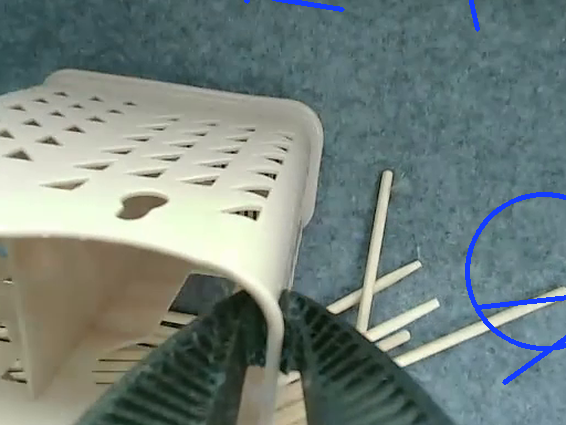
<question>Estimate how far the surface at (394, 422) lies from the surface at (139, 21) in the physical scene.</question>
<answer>269 mm</answer>
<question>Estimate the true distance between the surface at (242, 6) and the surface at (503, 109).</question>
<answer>155 mm</answer>
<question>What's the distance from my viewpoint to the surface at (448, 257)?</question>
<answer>261 mm</answer>
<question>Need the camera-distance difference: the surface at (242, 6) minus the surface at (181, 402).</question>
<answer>193 mm</answer>
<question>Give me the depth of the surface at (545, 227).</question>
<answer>258 mm</answer>
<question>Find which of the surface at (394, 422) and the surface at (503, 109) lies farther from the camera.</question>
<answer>The surface at (503, 109)</answer>
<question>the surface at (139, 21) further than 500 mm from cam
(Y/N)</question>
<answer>N</answer>
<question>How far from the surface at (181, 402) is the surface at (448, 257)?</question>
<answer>202 mm</answer>
